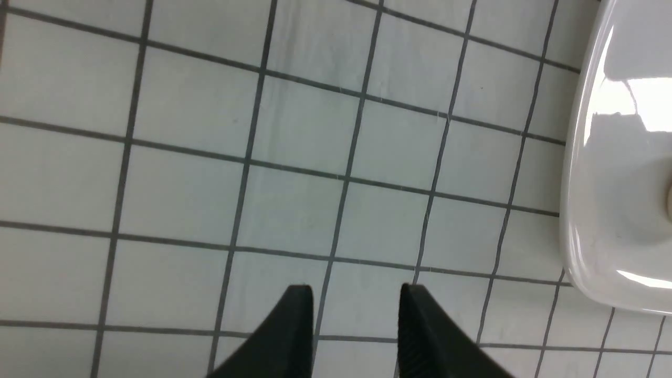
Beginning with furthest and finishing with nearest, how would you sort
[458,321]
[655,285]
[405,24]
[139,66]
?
[655,285], [458,321], [405,24], [139,66]

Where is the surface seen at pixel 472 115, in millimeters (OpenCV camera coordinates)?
(67, -39, 236)

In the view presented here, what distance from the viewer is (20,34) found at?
16.7 centimetres

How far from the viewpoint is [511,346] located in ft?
0.878

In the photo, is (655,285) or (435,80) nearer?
(435,80)

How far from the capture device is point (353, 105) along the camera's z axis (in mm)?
213

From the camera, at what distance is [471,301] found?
253mm

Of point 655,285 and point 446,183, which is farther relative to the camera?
point 655,285

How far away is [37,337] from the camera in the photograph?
0.602 feet

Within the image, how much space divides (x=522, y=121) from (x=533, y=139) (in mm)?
12

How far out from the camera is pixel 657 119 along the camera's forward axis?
27.3 centimetres

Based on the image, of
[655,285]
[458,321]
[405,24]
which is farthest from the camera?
[655,285]

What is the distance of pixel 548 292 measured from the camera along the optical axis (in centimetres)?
27.1

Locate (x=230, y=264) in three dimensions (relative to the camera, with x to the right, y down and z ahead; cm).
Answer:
(-4.7, 3.0, 20.5)

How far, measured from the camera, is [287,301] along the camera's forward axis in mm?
103

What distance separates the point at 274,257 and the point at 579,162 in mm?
170

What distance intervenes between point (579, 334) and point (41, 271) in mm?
282

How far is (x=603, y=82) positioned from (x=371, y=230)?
150mm

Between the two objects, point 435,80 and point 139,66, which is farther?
point 435,80

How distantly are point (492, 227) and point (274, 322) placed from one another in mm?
183

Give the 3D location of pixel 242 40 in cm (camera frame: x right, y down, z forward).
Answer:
(-3.9, -6.3, 19.2)

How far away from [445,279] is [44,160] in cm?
18.6

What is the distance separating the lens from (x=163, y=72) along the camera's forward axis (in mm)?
184
